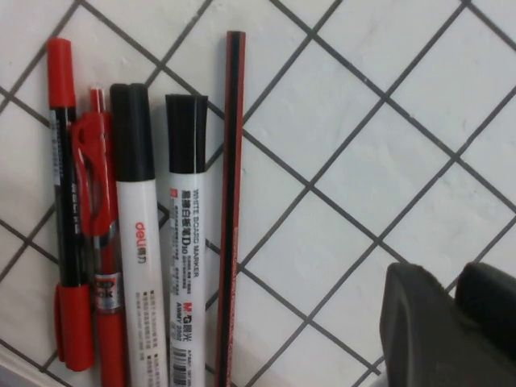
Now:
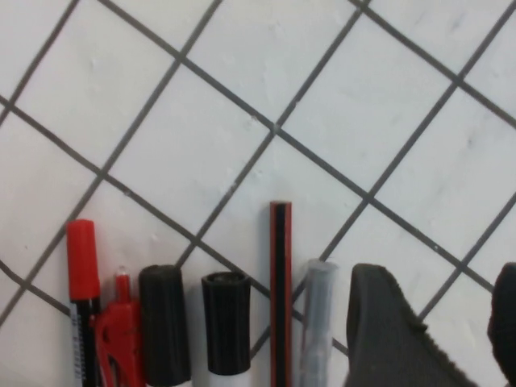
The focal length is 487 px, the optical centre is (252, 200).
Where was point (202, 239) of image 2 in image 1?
[167, 64]
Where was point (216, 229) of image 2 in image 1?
[179, 55]
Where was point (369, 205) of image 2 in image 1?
[312, 40]
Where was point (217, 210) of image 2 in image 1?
[180, 37]
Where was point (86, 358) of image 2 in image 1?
[64, 158]
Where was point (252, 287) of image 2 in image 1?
[209, 109]
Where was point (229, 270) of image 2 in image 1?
[189, 93]
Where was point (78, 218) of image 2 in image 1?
[58, 37]
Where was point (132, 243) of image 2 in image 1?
[105, 64]
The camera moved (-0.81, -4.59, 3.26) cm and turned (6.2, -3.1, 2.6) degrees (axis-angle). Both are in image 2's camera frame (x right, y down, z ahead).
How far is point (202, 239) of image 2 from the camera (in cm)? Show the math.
In image 1: (167, 64)
Lens distortion: small
Corrected for the turn = (167, 64) rotated by (-6.2, 3.1, -2.6) degrees = (191, 123)
Parallax in y = 123 - 239 = -116 px
Pixels from centre = 123 - 200 = -77 px
Depth = (focal length * move down - pixels from centre * move ahead) / parallax = (487 * (-4.59) - (-77) * 3.26) / (-116) = (-2235.33 - (-251.02)) / (-116) = -1984.31 / (-116) = 17.1 cm
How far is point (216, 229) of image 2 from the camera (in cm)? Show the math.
In image 1: (179, 55)
Lens distortion: small
Corrected for the turn = (179, 55) rotated by (-6.2, 3.1, -2.6) degrees = (202, 114)
Parallax in y = 114 - 229 = -115 px
Pixels from centre = 114 - 200 = -86 px
Depth = (focal length * move down - pixels from centre * move ahead) / parallax = (487 * (-4.59) - (-86) * 3.26) / (-115) = (-2235.33 - (-280.36)) / (-115) = -1954.97 / (-115) = 17.0 cm
